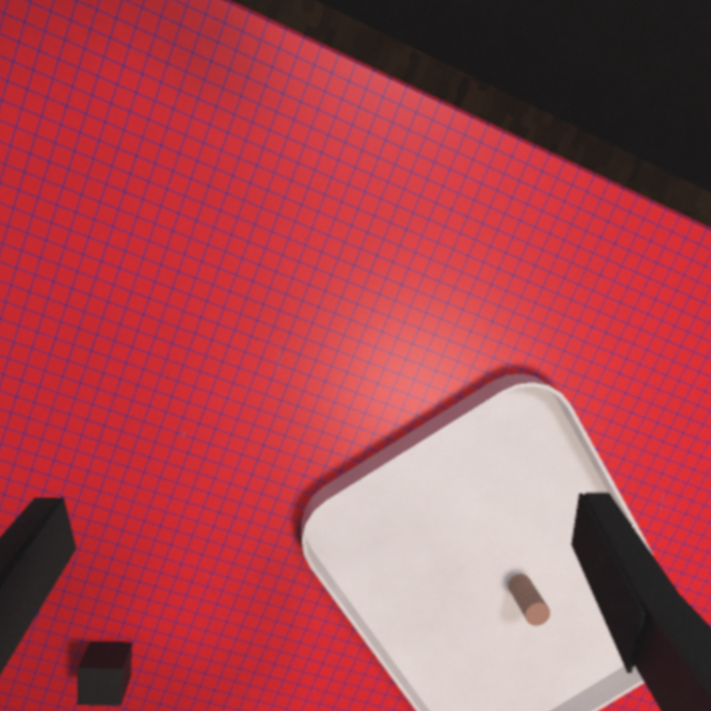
- estimated depth of the tray located at (460,560): 0.401 m
- real distance the tray located at (460,560) to the cap located at (528,599): 0.046 m
- farther item, pixel (621,73) vs the block located at (103,673): pixel (621,73)
- the block located at (103,673) / pixel (253,604) distance: 0.092 m
